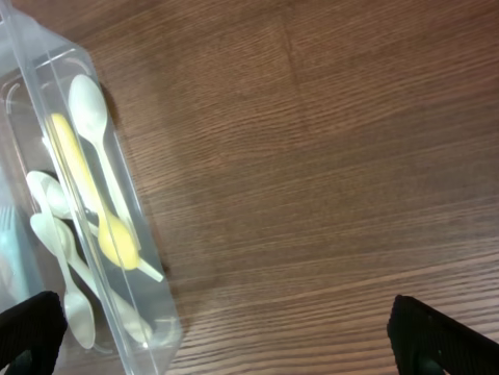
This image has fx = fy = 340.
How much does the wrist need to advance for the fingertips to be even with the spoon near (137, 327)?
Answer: 15.9 cm
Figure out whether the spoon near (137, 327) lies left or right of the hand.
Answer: left
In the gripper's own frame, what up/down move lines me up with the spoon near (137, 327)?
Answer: down 18.0 cm
